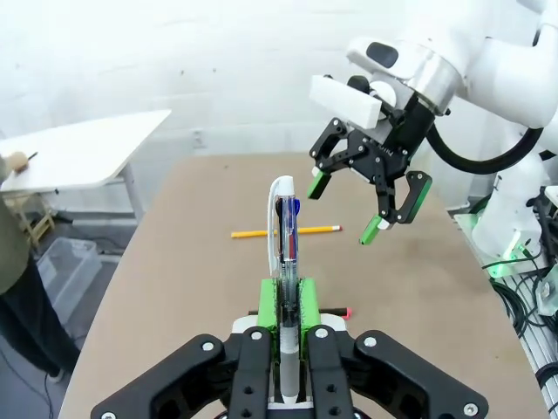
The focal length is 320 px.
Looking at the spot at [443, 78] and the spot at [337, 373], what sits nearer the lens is the spot at [337, 373].
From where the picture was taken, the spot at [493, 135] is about 142.1 centimetres away.
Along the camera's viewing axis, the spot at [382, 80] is 27.7 centimetres out.
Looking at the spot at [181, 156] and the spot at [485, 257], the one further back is the spot at [181, 156].
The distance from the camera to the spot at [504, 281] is 57.2 centimetres.
